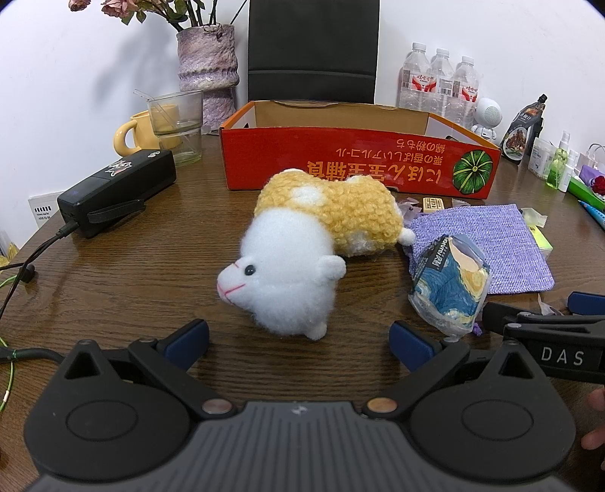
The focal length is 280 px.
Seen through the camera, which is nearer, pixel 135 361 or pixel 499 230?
pixel 135 361

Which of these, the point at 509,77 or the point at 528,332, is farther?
the point at 509,77

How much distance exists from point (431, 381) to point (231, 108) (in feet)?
2.102

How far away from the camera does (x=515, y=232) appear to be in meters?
0.206

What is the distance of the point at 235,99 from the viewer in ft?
1.906

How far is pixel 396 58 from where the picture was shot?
533mm

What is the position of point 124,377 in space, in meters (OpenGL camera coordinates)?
(-0.064, -0.045, -0.081)

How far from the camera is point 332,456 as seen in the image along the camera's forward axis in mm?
44

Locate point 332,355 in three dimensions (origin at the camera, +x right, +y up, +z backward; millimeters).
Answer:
(17, -55, -148)

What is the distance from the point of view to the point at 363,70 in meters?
0.465

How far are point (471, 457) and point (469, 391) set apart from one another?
0.024m

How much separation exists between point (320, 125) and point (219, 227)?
1.048 ft

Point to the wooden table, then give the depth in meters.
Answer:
(151, 272), 0.197 meters

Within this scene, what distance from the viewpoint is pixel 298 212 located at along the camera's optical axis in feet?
0.543

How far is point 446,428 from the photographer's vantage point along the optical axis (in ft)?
0.152

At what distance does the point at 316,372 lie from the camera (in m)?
0.139

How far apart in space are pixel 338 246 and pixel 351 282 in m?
0.028

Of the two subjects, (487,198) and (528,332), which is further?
(487,198)
